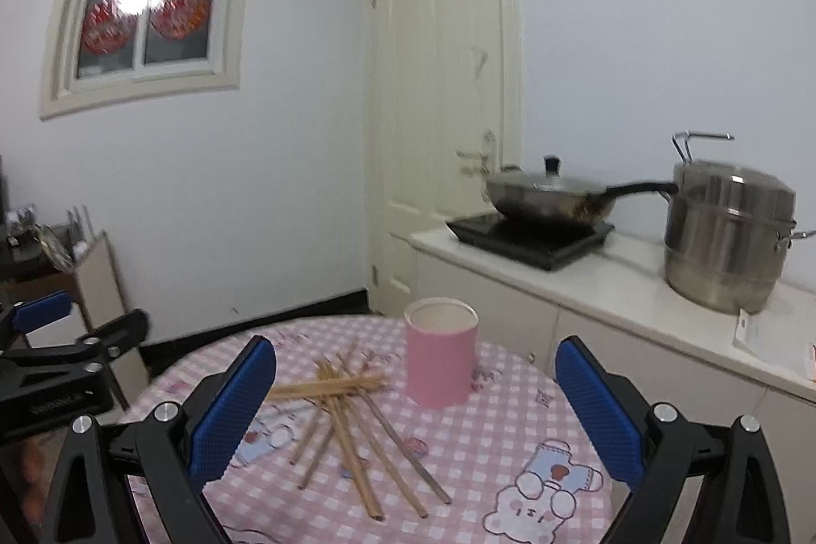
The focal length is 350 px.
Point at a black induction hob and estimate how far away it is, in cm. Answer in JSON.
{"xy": [546, 247], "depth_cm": 62.5}
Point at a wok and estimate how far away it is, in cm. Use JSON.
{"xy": [524, 196], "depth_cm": 67.2}
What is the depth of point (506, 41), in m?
1.018
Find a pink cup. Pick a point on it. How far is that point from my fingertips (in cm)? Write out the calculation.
Where the fingertips would meet: at (417, 336), depth ≈ 12.9 cm
Pink cup: at (448, 352), depth ≈ 35.6 cm
Ahead = object depth - fingertip depth = 35.6 - 12.9 = 22.7 cm
Right of the fingertips ≈ 3.5 cm
Down from the fingertips ≈ 8.2 cm
Distance = √(ahead² + right² + down²) = √(22.7² + 3.5² + 8.2²) = 24.4 cm
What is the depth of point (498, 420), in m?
0.356
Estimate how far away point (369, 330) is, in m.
0.551
